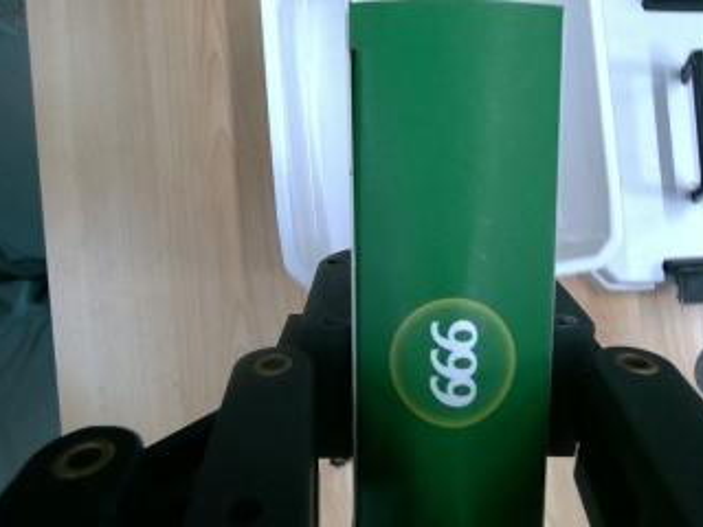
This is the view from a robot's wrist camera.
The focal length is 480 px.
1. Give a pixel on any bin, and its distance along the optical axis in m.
(291, 165), 0.23 meters
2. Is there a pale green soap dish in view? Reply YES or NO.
NO
